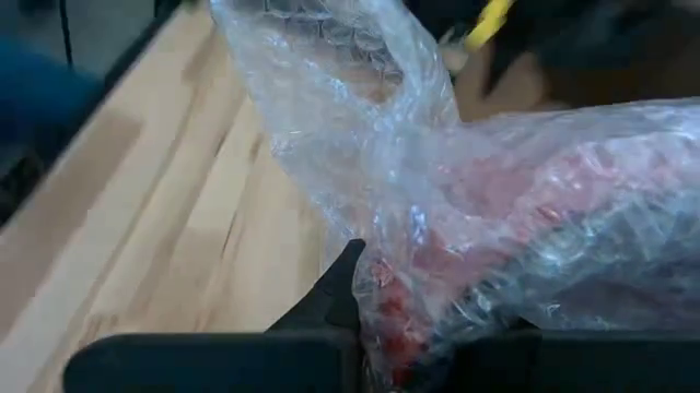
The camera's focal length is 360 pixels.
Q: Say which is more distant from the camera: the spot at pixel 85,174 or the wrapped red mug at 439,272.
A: The spot at pixel 85,174
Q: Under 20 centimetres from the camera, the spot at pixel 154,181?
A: No
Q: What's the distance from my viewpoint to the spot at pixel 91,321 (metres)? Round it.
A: 0.30 metres
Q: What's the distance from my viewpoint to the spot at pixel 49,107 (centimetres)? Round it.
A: 39 centimetres
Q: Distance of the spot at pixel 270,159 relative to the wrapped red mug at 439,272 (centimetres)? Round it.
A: 42 centimetres
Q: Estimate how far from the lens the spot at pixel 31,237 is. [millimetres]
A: 314 millimetres
